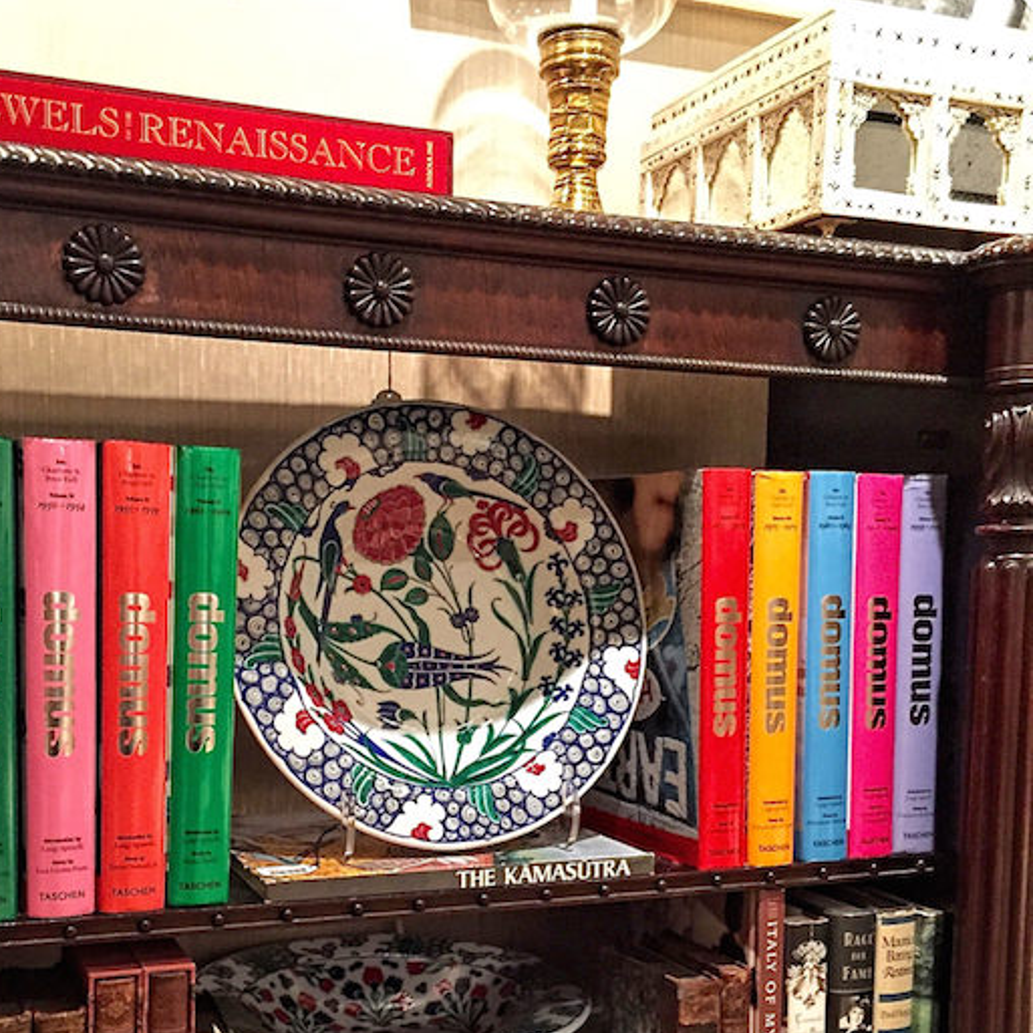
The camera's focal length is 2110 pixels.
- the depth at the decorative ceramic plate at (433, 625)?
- Roughly 5.3 ft from the viewpoint.
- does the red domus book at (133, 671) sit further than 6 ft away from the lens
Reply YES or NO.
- NO.
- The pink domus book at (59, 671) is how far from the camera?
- About 4.5 ft from the camera.
